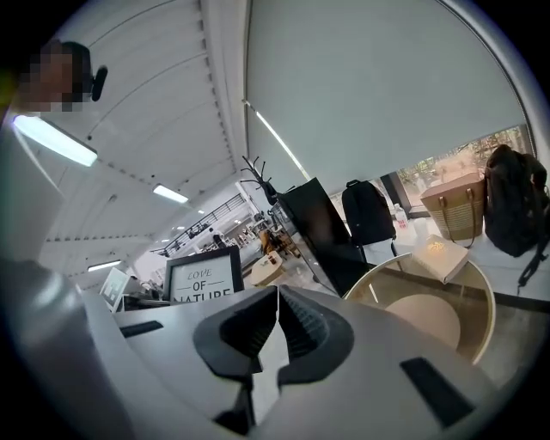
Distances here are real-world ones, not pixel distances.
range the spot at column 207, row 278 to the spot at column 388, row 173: 1.14 meters.
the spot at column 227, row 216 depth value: 4.35 meters.
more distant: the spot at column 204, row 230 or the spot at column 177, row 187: The spot at column 204, row 230.
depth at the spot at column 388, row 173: 0.72 meters.
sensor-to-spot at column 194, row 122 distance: 1.83 meters.
